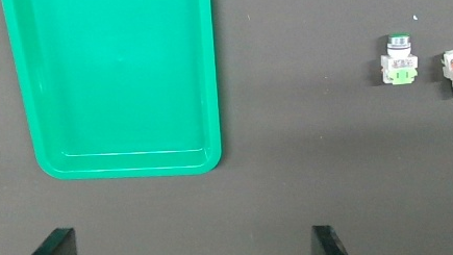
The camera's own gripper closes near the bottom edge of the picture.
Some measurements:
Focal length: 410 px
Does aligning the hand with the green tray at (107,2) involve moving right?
no
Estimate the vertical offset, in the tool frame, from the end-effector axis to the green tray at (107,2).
In gripper coordinates, the vertical correction needed to align with the green tray at (107,2) is 16.0 centimetres up.
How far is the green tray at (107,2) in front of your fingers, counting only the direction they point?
Counting only the direction the gripper points, the green tray at (107,2) is ahead of the jaw tips by 38.5 centimetres.
